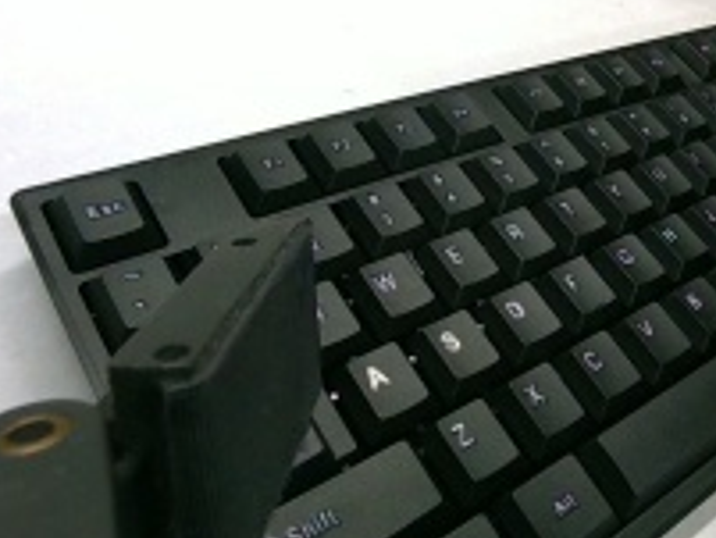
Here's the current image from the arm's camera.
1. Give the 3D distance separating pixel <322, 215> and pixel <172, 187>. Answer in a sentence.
Measured point to point, pixel <322, 215> and pixel <172, 187> are 0.034 meters apart.
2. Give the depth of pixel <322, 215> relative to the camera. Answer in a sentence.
As far as I can tell, pixel <322, 215> is 0.180 meters from the camera.
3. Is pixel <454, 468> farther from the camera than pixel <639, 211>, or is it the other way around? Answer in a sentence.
From the camera's viewpoint, the farther of pixel <454, 468> and pixel <639, 211> is pixel <639, 211>.
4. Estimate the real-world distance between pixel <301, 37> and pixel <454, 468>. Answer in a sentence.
A string stretched from pixel <301, 37> to pixel <454, 468> would measure 0.158 meters.
